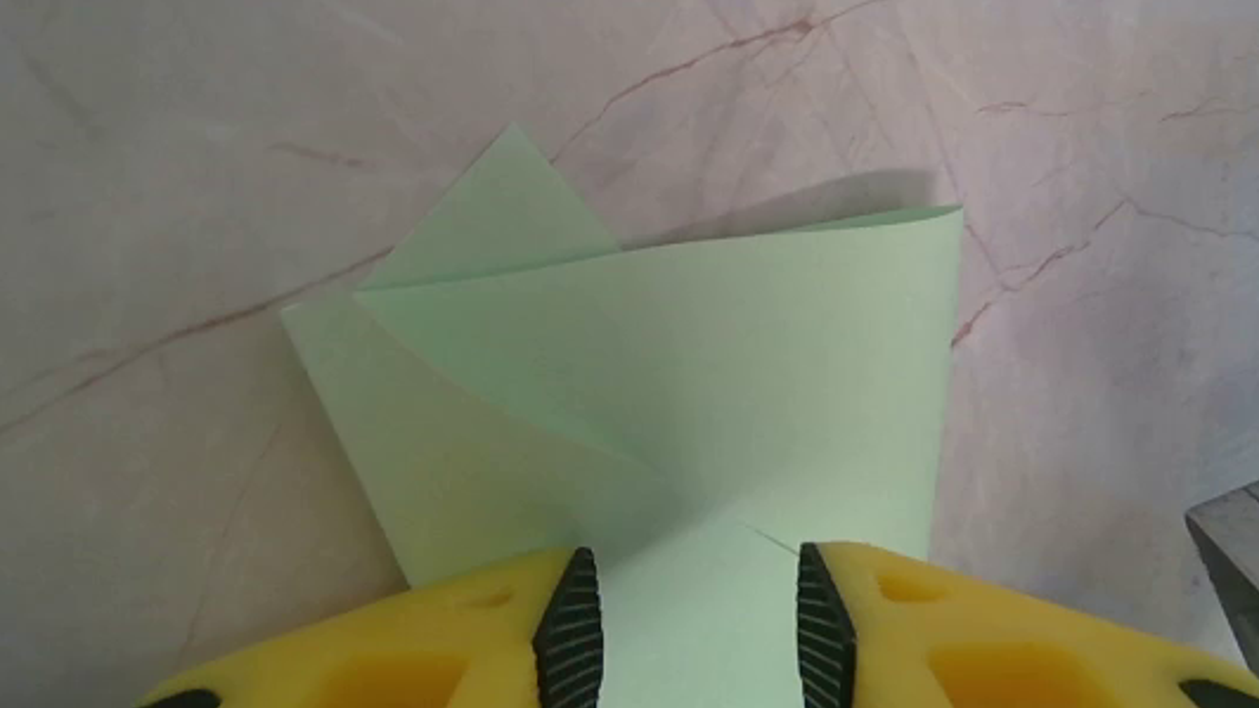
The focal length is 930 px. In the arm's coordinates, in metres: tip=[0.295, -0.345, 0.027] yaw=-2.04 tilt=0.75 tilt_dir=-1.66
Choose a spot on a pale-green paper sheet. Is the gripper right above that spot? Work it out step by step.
Pale-green paper sheet: at (689, 410)
Spot straight below the gripper: (638, 554)
Error right in the picture ~ 0.006 m
Error up in the picture ~ 0.015 m
Picture right, in the arm's axes = (cos(yaw), sin(yaw)) = (cos(-2.04), sin(-2.04)) = (-0.452, -0.892)
Picture up, in the arm's axes = (-sin(yaw), cos(yaw)) = (0.892, -0.452)
Move = error right * picture right + error up * picture up = 0.006 * (-0.452, -0.892) + 0.015 * (0.892, -0.452) = (0.011, -0.012) m
Goal = tip + move = (0.295, -0.345) + (0.011, -0.012) = (0.306, -0.357) m
Length of the move = sqrt(0.011**2 + (-0.012)**2) = 0.016 m
Lined up (within 0.02 m)? 0.016 < 0.02, so yes
